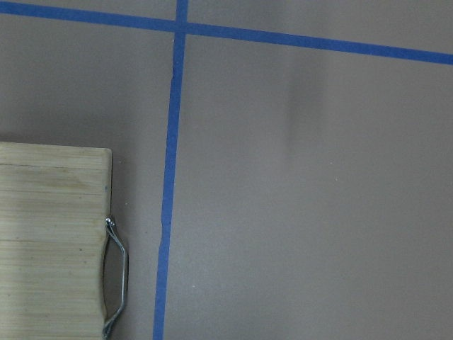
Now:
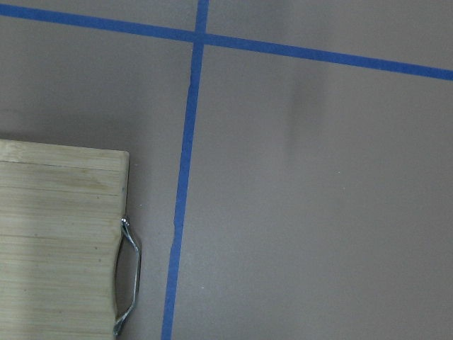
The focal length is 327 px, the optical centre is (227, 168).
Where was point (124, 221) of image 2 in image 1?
[108, 221]
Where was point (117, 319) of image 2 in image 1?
[106, 322]
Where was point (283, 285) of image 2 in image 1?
[276, 281]
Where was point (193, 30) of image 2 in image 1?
[174, 19]
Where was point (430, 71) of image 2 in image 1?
[423, 56]
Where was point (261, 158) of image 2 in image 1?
[250, 151]
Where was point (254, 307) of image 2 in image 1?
[247, 304]
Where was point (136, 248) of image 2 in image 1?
[122, 249]
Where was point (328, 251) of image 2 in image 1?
[321, 244]
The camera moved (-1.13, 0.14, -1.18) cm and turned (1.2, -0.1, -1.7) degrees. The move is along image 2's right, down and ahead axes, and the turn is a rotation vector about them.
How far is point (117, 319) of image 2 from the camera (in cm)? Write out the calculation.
Same point in image 1: (106, 322)
Lens distortion: small
Corrected for the turn = (106, 322) rotated by (-1.2, 0.1, 1.7) degrees = (101, 327)
Shift in x = 101 - 117 = -16 px
Pixels from centre = 101 - 227 = -126 px
Depth = (focal length × move right - pixels from centre × move ahead) / shift = (327 × (-1.13) - (-126) × (-1.18)) / (-16) = (-369.51 - 148.68) / (-16) = -518.19 / (-16) = 32.4 cm
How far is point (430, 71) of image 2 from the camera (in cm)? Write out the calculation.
Same point in image 1: (423, 56)
Lens distortion: small
Corrected for the turn = (423, 56) rotated by (-1.2, 0.1, 1.7) degrees = (426, 69)
Shift in x = 426 - 430 = -4 px, too small to triangulate
Depth by eye ≈ 34.2 cm
